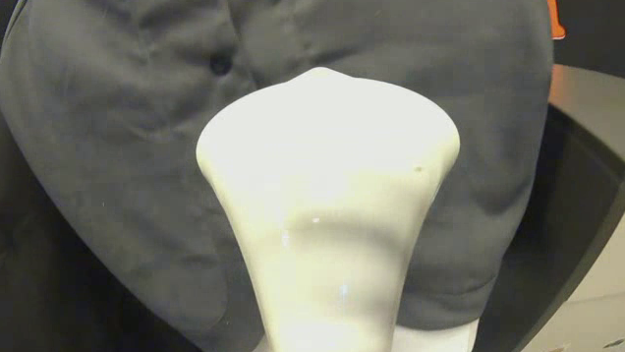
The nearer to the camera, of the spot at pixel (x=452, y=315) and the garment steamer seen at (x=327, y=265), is the garment steamer seen at (x=327, y=265).
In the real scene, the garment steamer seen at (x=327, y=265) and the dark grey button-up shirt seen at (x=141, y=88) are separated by 19.9 cm, point to point.
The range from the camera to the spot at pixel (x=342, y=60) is 19.7 cm.
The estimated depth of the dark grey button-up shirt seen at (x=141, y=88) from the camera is 20.0 cm.
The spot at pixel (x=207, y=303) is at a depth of 26.6 cm.
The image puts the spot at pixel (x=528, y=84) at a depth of 18.1 cm.
